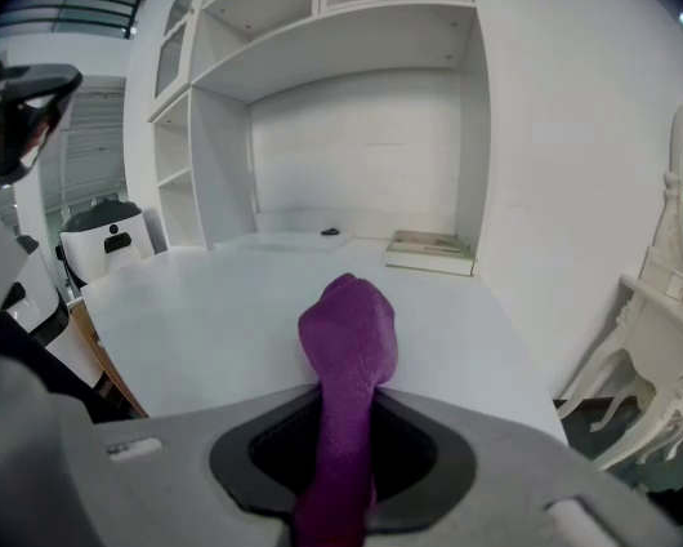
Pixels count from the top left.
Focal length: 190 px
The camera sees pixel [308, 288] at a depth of 0.272 meters.
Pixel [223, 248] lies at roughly 0.530 meters from the camera.
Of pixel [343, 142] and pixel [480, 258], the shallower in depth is pixel [480, 258].
